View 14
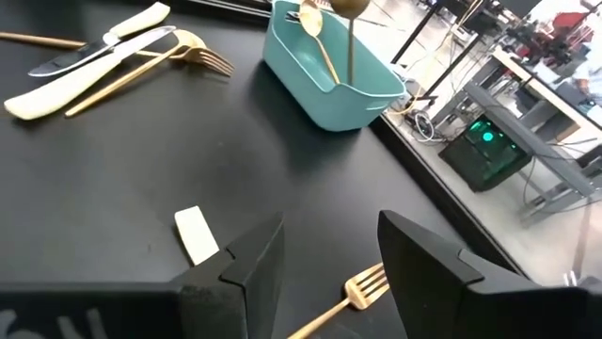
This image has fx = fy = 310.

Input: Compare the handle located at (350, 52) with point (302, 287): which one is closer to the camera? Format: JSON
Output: {"result": "point (302, 287)"}
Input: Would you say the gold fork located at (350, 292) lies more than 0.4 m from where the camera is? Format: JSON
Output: {"result": false}
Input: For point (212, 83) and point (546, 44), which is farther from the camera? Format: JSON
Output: {"result": "point (546, 44)"}
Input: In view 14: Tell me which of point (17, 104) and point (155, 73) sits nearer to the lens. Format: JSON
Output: {"result": "point (17, 104)"}
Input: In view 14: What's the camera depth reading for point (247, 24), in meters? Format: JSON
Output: {"result_m": 0.523}
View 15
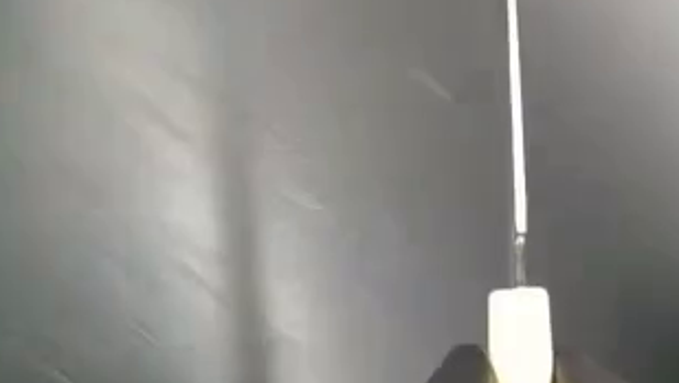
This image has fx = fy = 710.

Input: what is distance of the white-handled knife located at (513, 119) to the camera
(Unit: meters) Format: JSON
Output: {"result_m": 0.236}
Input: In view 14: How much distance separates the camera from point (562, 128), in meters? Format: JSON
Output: {"result_m": 2.167}
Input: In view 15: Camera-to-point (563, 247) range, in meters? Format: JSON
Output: {"result_m": 0.226}
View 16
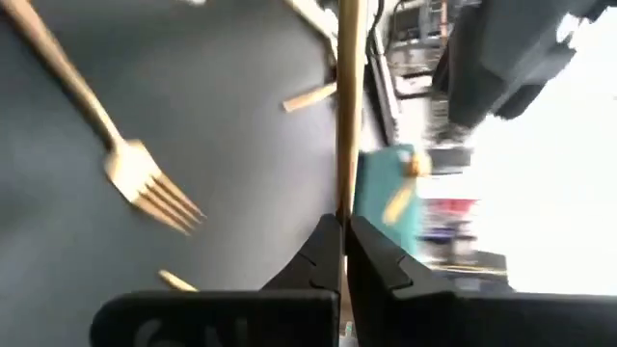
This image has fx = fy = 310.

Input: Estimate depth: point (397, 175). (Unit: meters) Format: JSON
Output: {"result_m": 0.560}
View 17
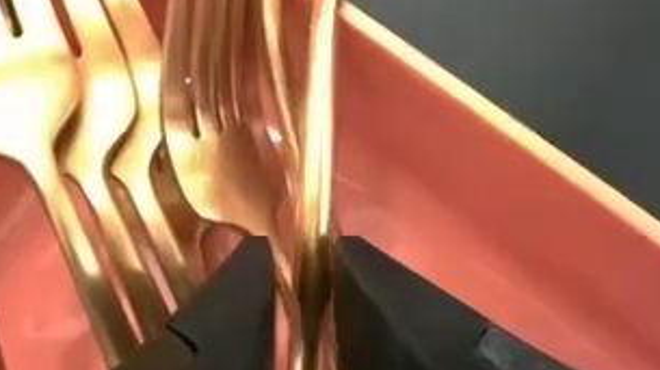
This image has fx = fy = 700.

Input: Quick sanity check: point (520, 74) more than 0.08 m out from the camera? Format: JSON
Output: {"result": true}
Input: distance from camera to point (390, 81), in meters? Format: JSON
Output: {"result_m": 0.120}
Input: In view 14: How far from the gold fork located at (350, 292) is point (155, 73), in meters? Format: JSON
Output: {"result_m": 0.302}
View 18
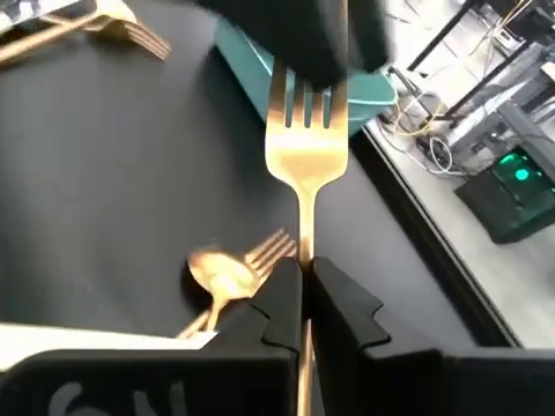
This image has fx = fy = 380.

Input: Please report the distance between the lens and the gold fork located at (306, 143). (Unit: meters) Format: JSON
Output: {"result_m": 0.108}
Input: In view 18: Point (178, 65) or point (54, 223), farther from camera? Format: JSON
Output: {"result": "point (178, 65)"}
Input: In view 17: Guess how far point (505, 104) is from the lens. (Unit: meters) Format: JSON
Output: {"result_m": 0.170}
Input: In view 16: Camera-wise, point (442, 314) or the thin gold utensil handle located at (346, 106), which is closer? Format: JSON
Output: {"result": "point (442, 314)"}
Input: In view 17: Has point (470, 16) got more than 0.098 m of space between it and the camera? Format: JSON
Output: {"result": true}
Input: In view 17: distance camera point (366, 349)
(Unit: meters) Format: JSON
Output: {"result_m": 0.087}
